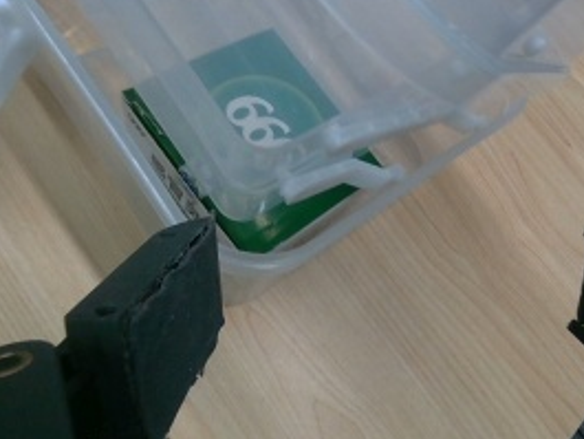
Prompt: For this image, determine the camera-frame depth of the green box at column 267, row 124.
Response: 20.0 centimetres

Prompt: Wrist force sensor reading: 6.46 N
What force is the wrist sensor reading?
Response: The wrist force sensor is reading 6.46 N.

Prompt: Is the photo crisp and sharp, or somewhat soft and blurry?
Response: The photo is somewhat soft and blurry.

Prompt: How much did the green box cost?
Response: I can't tell the price of the green box from the photo.

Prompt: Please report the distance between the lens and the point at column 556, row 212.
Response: 33.0 centimetres

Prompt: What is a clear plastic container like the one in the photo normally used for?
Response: Storing things

